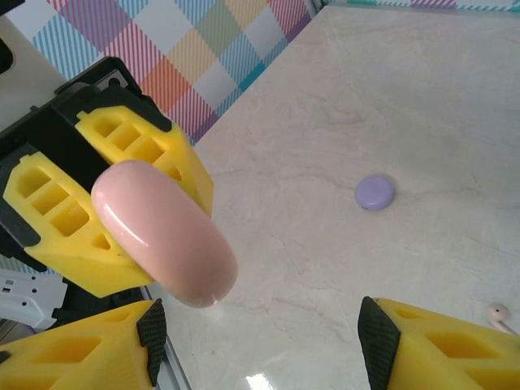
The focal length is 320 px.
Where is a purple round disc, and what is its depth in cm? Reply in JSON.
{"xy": [376, 188], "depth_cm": 41.7}
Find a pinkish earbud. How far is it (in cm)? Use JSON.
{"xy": [497, 312], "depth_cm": 30.2}
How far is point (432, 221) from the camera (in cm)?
38.1
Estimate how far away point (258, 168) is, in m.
0.58
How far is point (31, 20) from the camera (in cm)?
52.8
